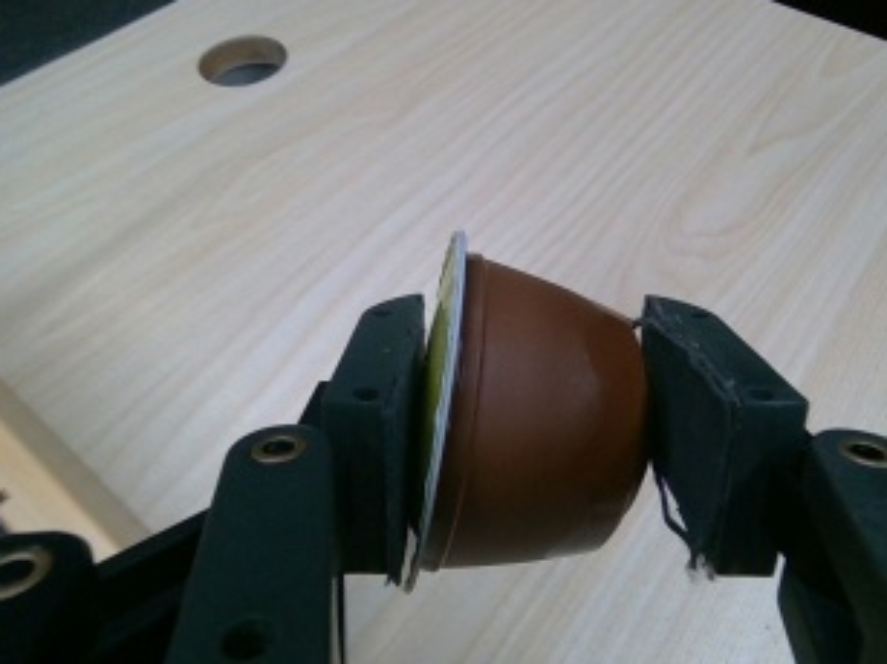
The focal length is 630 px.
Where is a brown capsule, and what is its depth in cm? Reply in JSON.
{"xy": [547, 417], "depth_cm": 8.7}
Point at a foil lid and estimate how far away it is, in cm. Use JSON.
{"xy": [446, 330], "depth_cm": 8.7}
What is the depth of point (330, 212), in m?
0.28
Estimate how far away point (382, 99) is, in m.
0.33
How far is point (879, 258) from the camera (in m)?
0.27
